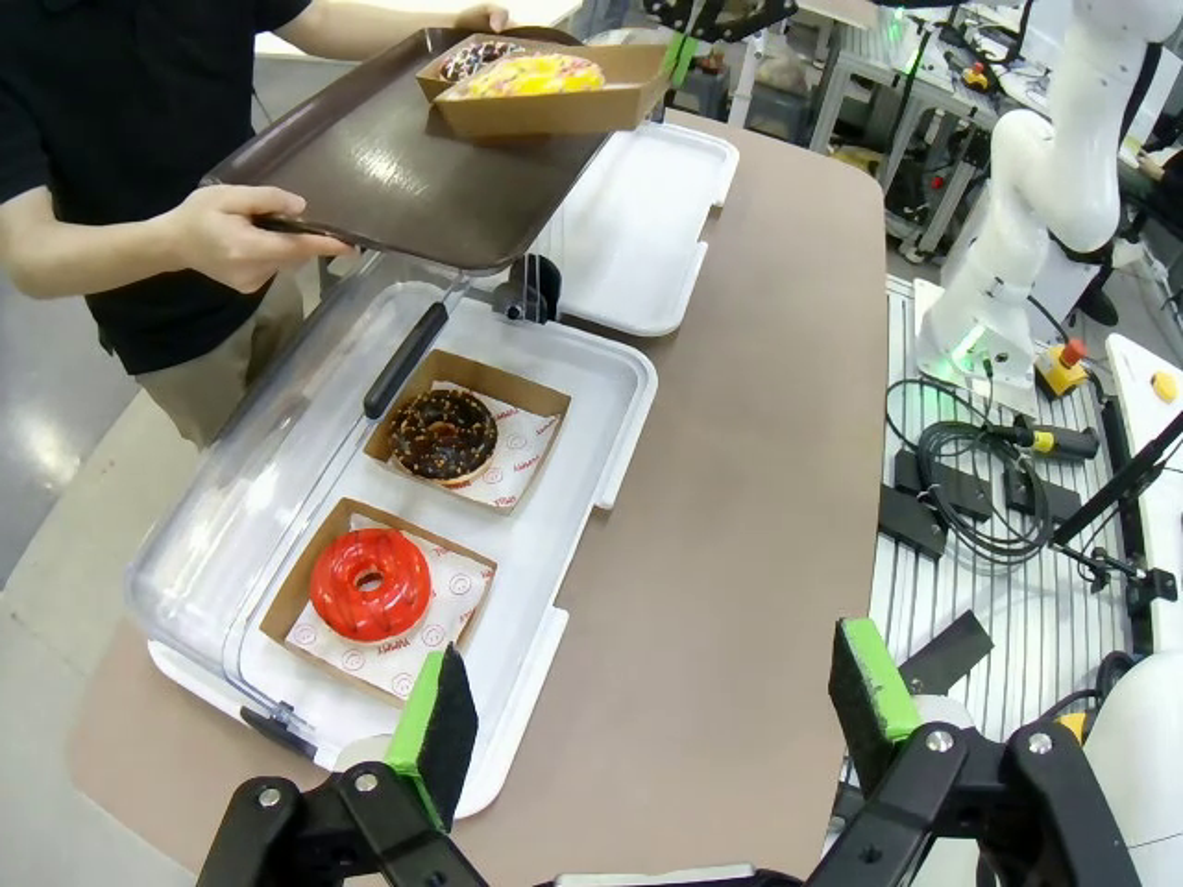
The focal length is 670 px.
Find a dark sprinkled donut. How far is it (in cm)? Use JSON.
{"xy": [446, 433], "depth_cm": 57.0}
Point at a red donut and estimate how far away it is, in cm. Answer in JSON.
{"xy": [372, 581], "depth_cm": 48.8}
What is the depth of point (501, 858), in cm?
40.9
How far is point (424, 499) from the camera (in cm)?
54.8
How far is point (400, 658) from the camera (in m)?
0.470
